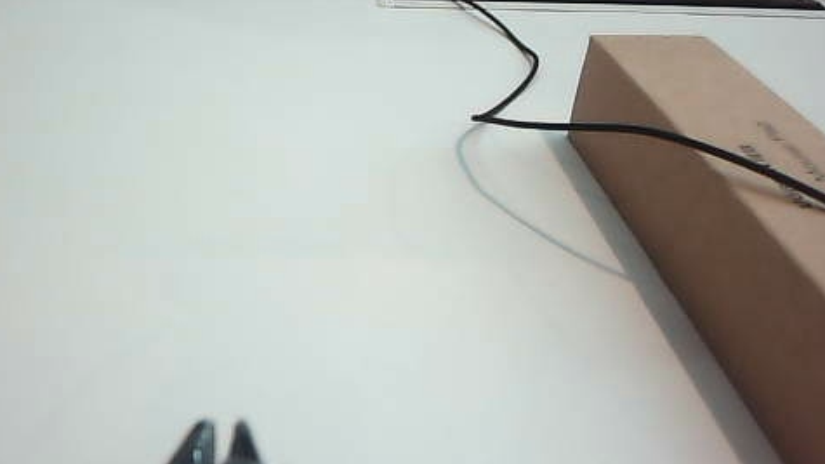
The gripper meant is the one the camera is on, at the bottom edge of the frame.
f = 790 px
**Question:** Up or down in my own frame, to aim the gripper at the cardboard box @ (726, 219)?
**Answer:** down

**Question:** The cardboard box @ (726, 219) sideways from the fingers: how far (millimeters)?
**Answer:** right 174 millimeters

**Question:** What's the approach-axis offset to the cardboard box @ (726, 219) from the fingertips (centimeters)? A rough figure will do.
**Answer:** about 19 centimeters

